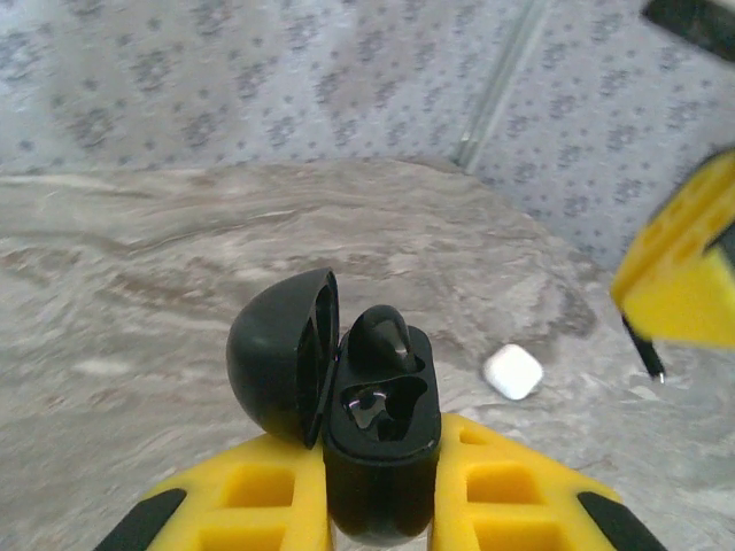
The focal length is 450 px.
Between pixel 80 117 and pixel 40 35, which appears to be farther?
pixel 80 117

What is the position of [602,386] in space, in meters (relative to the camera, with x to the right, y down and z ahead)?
(0.235, 0.113, 0.459)

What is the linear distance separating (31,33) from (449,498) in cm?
51.5

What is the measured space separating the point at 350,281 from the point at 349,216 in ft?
0.440

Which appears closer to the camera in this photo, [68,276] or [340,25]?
[68,276]

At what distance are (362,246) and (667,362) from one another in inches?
15.50

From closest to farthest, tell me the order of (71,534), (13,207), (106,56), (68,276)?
(71,534) < (68,276) < (13,207) < (106,56)

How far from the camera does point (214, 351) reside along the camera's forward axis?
1.112 ft

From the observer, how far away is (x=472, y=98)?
0.851 meters

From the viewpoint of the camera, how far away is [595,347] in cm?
51.2

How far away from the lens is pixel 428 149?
2.834 feet

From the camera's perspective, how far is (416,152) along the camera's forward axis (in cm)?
84.2

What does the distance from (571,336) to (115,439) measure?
0.454m

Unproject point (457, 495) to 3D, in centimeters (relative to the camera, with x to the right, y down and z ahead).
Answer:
(1.2, 3.0, 6.2)

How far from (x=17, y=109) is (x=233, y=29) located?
22.8 cm

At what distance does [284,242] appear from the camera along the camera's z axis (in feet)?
1.568

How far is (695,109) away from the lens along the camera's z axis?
644mm

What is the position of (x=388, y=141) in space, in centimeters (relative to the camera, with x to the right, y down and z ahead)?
(2.7, -23.2, 77.6)

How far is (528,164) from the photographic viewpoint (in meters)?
0.841

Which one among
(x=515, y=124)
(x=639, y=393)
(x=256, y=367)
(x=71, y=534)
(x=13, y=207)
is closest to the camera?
(x=256, y=367)

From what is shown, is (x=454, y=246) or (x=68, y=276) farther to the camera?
(x=454, y=246)

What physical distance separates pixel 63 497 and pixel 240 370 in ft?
0.787

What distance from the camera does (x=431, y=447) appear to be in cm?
7.0
